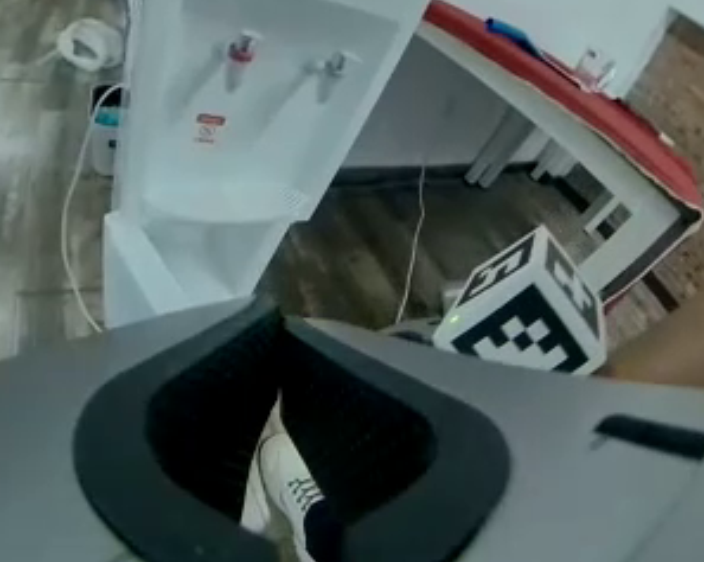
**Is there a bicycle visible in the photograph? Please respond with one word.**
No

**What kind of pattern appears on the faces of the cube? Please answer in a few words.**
Black-and-white square grid markers

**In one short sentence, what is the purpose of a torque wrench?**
A torque wrench is used to tighten a fastener to a specified torque.

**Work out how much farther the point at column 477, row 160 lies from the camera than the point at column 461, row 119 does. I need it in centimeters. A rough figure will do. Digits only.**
36

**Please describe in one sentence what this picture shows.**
The picture shows a tilted indoor view of a white water dispenser, a table with a red top, and a cube, with part of a grey device and a shoe in the foreground.

